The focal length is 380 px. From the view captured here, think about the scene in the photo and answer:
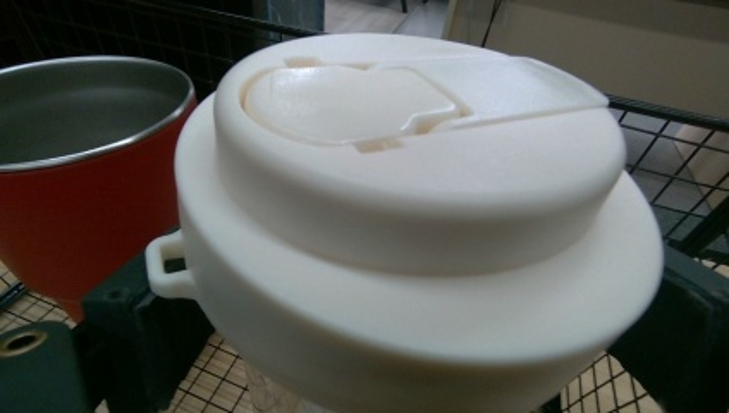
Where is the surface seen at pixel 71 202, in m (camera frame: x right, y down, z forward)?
(-0.088, -0.001, 0.111)

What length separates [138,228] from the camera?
0.13 metres

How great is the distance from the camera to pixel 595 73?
4.115ft

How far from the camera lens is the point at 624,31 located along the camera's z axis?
3.799 ft

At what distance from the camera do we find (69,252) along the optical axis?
122 millimetres

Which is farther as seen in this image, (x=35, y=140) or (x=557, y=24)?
(x=557, y=24)

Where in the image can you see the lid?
(413, 172)

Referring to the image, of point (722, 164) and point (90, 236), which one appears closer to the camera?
point (90, 236)

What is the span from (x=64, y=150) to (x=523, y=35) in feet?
4.52

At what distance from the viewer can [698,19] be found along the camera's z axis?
109.5cm

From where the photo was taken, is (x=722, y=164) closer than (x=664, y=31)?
No

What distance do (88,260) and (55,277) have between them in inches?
0.62

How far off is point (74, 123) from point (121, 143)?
0.07m

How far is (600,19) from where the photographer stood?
1156 millimetres

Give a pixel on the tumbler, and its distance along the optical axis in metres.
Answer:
[78,198], 0.112 metres

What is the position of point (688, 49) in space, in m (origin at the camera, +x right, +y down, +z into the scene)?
(1.002, -0.485, 1.146)

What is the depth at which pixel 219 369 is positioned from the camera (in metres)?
0.20

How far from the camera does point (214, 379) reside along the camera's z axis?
0.650 ft
